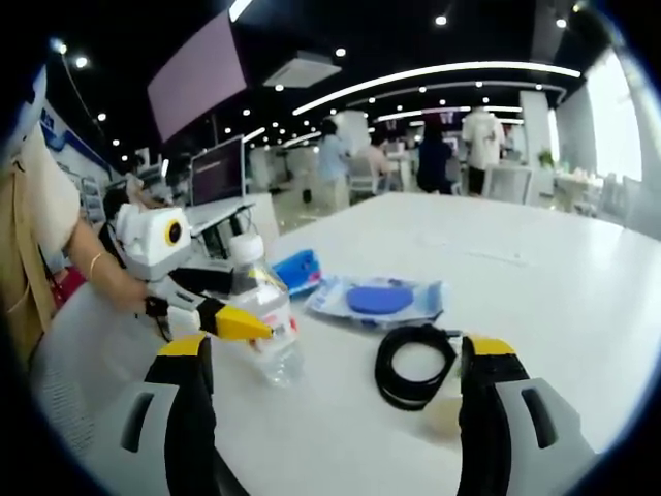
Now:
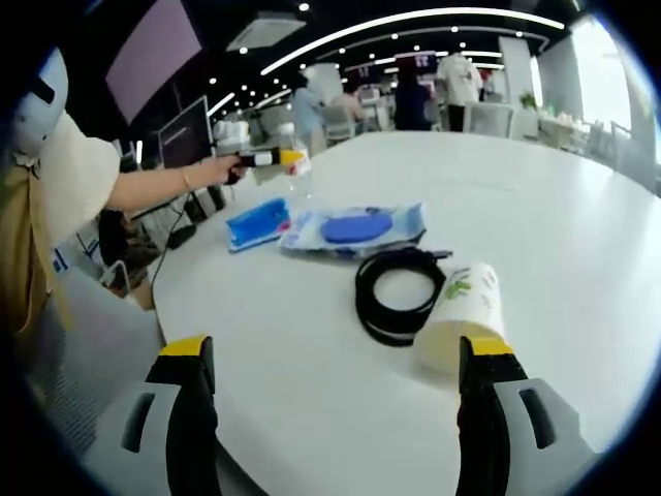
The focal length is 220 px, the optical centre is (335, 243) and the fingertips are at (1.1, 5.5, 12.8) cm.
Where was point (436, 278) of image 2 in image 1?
[448, 354]
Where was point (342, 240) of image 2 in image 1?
[366, 310]
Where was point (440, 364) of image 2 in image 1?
[448, 428]
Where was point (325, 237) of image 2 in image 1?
[351, 305]
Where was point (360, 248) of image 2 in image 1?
[383, 321]
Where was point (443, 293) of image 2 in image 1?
[454, 373]
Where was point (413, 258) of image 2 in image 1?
[430, 334]
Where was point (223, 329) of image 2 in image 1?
[247, 380]
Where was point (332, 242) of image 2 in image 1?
[356, 311]
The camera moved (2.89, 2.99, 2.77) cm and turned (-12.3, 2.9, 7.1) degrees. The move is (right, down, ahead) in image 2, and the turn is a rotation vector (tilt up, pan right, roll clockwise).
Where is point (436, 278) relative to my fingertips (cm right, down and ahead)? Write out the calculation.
In image 1: (448, 354)
Lens distortion: too large to triangulate
Depth ~ 21.3 cm
Right of the camera ~ 10.7 cm
Down from the camera ~ 3.7 cm
Offset = (right, down, depth) - fingertips = (10.7, 3.7, 21.3) - (1.1, 5.5, 12.8) = (9.6, -1.8, 8.5) cm
Is that point where the fingertips would close? no
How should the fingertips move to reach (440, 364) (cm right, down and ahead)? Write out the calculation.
In image 1: (448, 428)
Lens distortion: too large to triangulate
Depth ~ 13.7 cm
Right of the camera ~ 8.1 cm
Down from the camera ~ 9.3 cm
Offset = (right, down, depth) - fingertips = (8.1, 9.3, 13.7) - (1.1, 5.5, 12.8) = (7.0, 3.8, 0.9) cm
Is that point where the fingertips would close? no
